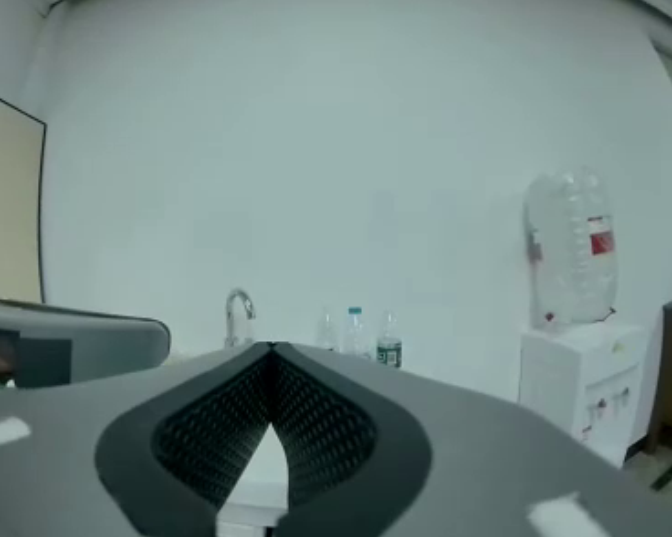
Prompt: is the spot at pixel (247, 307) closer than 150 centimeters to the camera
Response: yes

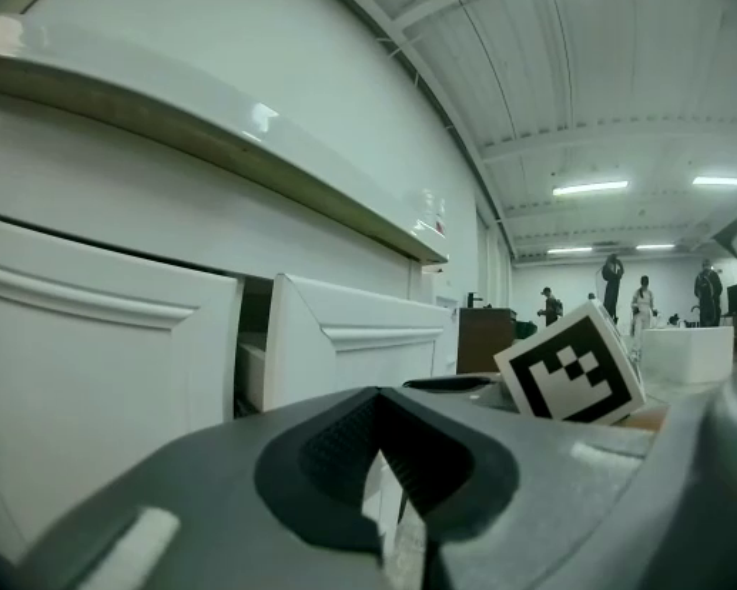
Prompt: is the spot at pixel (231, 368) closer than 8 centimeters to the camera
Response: no

